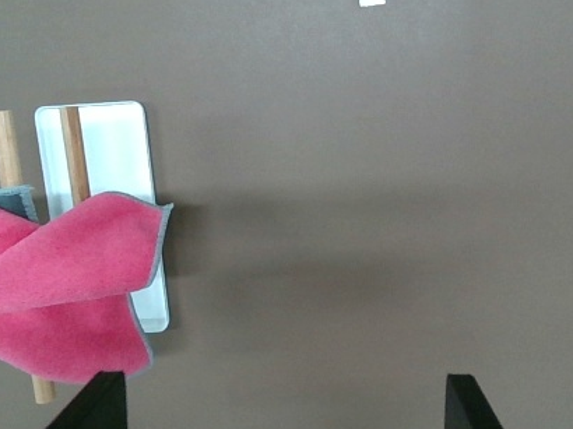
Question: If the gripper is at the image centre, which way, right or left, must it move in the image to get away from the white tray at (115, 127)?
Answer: right

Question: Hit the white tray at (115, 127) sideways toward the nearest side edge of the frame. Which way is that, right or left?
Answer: left

